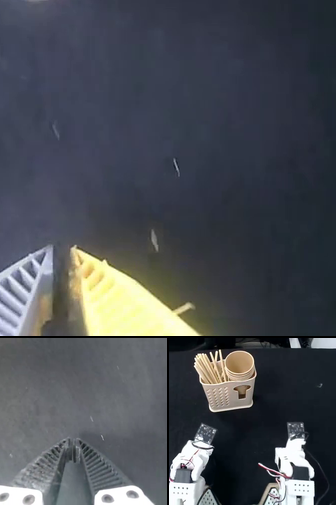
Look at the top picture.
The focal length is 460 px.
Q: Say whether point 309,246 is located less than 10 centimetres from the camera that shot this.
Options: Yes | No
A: No
